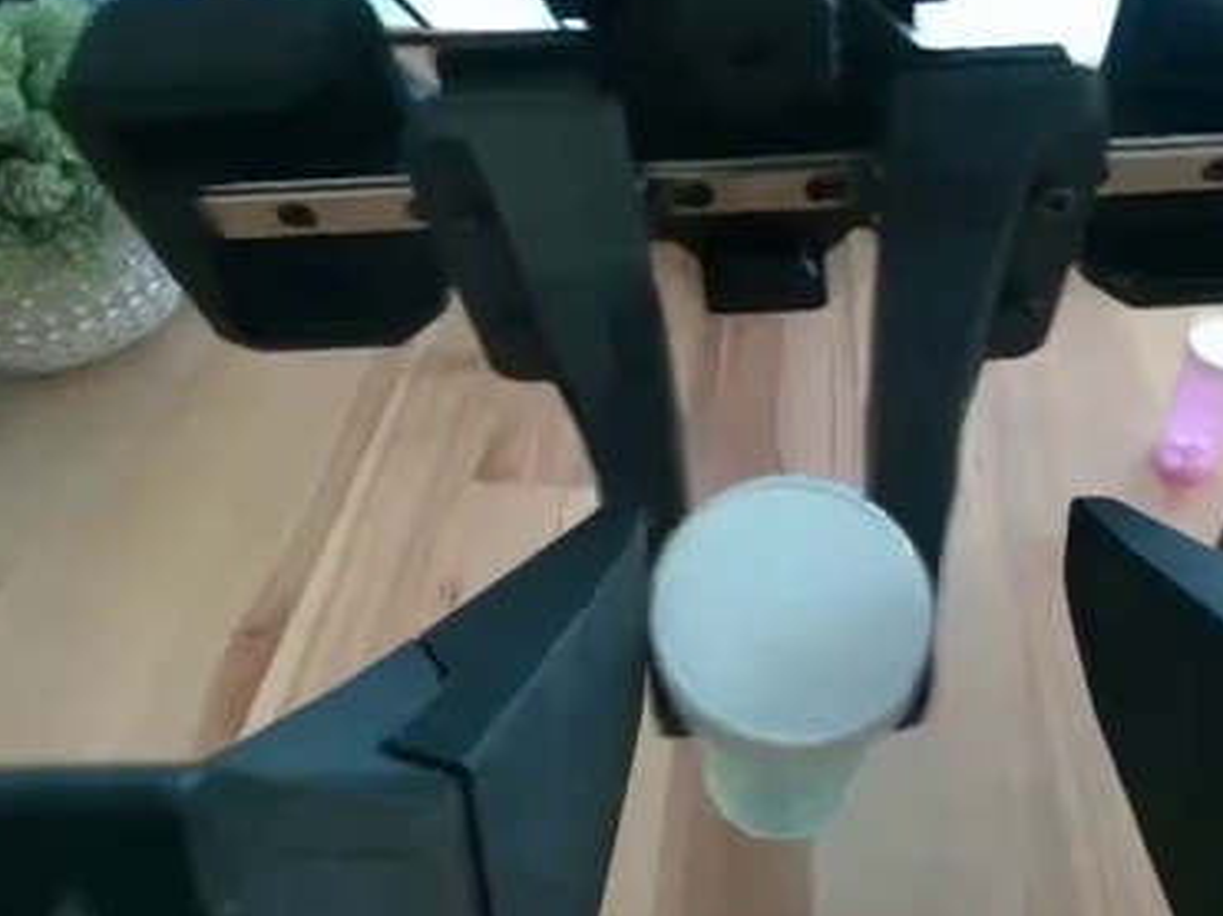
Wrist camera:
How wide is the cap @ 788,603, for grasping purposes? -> 0.026m or so.
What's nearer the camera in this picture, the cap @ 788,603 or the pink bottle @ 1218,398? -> Going with the cap.
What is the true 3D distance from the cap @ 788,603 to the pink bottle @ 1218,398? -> 0.319m
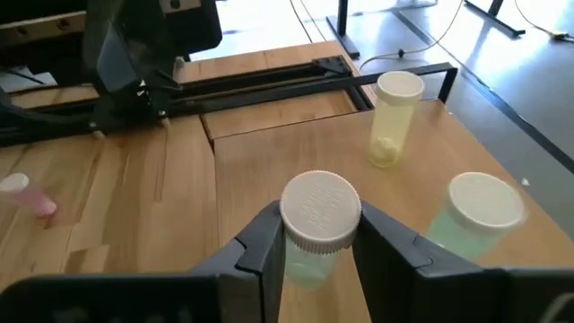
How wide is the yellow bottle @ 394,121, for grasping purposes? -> 0.024m or so.
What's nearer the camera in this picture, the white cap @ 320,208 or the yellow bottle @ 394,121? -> Going with the white cap.
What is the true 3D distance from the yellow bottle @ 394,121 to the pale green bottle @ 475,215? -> 0.083m
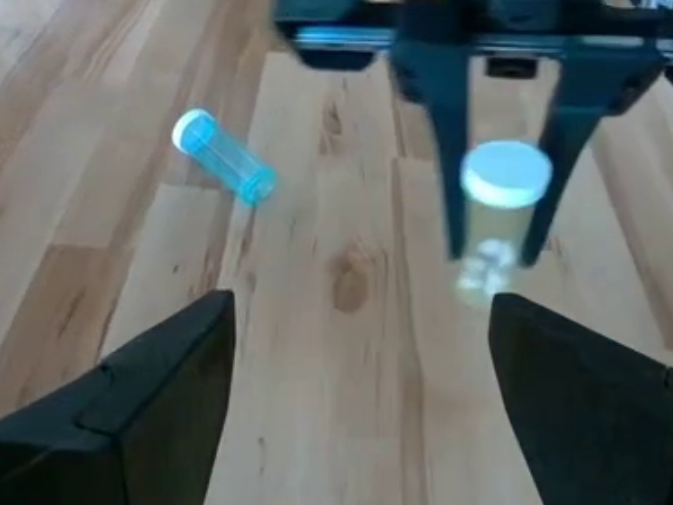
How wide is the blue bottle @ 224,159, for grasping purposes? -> 0.025m or so.
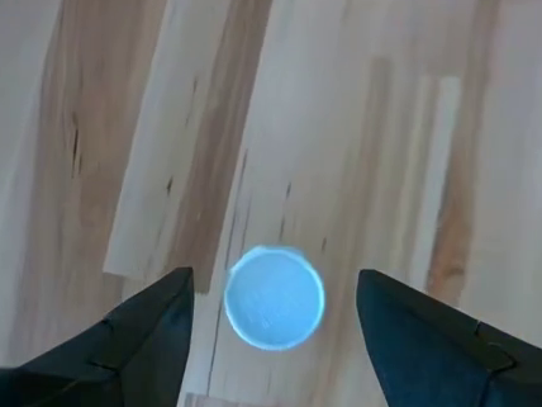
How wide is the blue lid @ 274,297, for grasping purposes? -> 0.027m or so.
